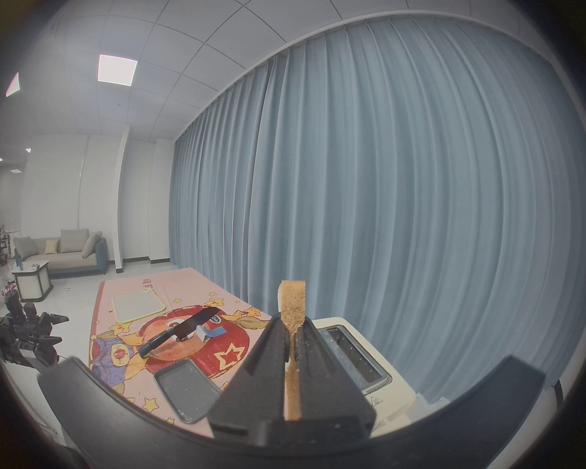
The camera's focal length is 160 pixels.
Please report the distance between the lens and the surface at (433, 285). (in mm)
598 millimeters.
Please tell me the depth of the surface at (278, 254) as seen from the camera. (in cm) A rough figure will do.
117 centimeters.
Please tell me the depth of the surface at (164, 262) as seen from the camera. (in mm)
3057 millimeters.
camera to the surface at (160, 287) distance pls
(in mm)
615 millimeters.
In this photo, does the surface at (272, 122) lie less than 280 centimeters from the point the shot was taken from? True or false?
True.
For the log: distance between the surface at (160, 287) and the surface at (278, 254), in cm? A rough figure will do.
79 centimeters.
